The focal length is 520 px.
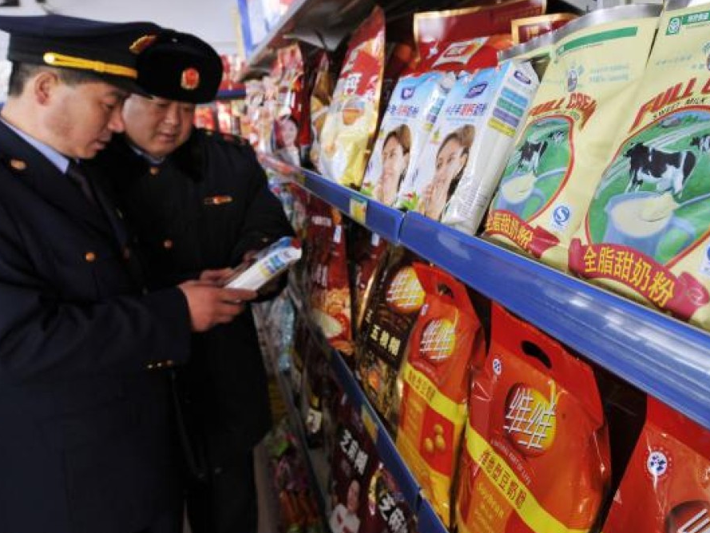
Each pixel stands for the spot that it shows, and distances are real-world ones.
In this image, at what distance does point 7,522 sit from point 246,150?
135 centimetres

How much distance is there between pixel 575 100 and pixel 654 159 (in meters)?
0.18

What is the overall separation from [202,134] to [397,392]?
1275mm

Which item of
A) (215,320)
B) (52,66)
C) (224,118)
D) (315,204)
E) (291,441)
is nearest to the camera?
(52,66)

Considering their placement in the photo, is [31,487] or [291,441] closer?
[31,487]

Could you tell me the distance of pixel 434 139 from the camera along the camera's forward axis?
0.96 metres

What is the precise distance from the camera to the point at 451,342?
95 centimetres

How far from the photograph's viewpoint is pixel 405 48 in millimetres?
1448

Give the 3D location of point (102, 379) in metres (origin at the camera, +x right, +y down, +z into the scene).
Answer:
(-0.63, 0.28, 1.33)

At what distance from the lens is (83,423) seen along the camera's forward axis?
1.31 m

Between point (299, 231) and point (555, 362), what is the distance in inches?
70.0

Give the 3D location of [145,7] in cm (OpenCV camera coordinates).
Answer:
(-238, -295, 605)

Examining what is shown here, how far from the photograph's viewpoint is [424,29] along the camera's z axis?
1.16 meters

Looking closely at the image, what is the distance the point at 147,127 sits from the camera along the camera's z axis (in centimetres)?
167

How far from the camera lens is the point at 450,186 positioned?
0.88 meters

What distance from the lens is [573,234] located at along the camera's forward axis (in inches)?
23.9

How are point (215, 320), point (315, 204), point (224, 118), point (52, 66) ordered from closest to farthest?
point (52, 66), point (215, 320), point (315, 204), point (224, 118)

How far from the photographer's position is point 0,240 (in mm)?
1108

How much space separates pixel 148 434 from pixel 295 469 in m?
1.14

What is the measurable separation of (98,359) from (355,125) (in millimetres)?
837

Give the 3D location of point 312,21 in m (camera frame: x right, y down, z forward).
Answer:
(-0.15, -0.86, 1.85)

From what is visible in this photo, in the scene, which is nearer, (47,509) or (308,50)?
(47,509)

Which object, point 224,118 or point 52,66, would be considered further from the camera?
point 224,118
